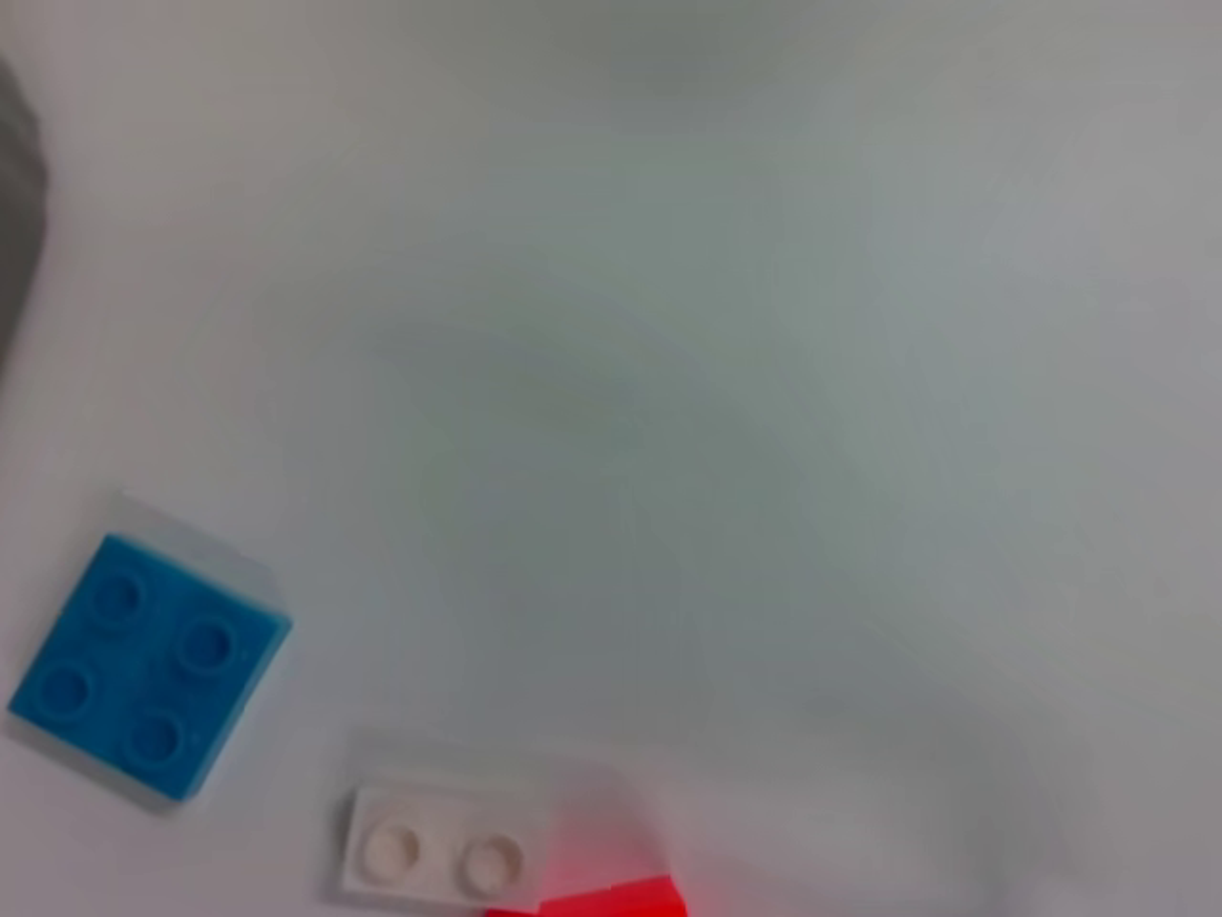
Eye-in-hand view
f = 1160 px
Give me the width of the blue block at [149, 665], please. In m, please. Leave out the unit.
0.031
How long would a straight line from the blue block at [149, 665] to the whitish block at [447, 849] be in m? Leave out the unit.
0.054
